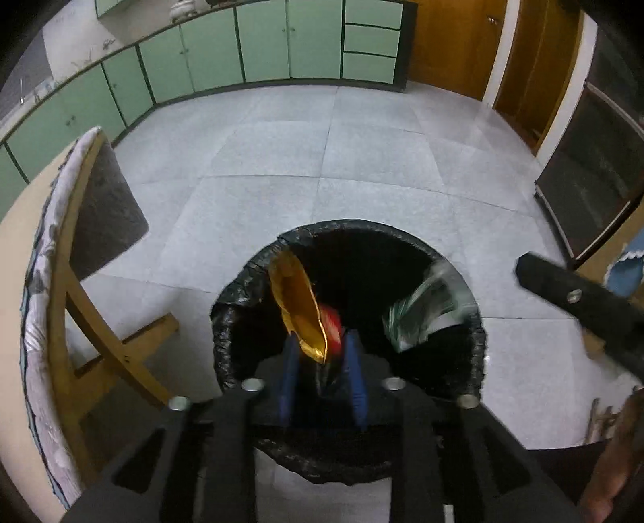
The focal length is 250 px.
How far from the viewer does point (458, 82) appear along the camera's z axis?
1.482 meters

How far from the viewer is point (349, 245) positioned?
36.3 centimetres

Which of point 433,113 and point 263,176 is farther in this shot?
point 433,113

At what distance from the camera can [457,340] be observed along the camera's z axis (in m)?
0.295

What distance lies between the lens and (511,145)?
44.17 inches

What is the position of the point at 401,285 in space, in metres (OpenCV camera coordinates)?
(0.128, 0.019, 0.383)

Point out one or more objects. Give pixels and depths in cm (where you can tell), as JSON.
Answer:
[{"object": "dark cabinet", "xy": [592, 177]}, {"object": "black bag", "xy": [479, 346], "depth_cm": 25.6}, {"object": "wooden door", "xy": [455, 44]}]

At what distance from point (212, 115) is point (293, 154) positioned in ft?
2.664

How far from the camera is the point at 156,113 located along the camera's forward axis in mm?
1411

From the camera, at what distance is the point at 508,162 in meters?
0.990

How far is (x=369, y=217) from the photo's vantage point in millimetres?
748

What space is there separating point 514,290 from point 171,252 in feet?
3.668

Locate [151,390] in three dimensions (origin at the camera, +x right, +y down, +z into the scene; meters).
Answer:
(-0.267, 0.183, 0.284)

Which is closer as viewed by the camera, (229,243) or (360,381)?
(360,381)

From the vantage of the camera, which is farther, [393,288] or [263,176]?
[263,176]

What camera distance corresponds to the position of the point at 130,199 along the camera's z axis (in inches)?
14.01

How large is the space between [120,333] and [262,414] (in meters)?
0.782

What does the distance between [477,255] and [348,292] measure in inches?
20.70
